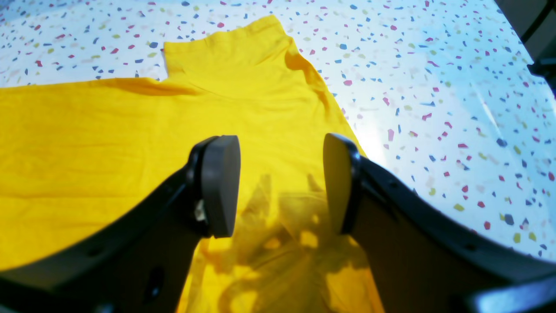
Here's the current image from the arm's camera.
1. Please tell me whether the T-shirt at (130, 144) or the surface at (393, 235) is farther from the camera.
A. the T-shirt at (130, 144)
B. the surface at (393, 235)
A. the T-shirt at (130, 144)
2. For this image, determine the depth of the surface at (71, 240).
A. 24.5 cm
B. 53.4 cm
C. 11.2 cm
A. 24.5 cm
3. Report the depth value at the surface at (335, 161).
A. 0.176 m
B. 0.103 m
B. 0.103 m
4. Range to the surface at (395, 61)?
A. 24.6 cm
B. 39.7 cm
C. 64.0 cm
B. 39.7 cm
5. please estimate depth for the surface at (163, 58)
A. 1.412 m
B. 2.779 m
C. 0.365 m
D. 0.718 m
C. 0.365 m
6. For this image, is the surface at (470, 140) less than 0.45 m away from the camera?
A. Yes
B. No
A. Yes
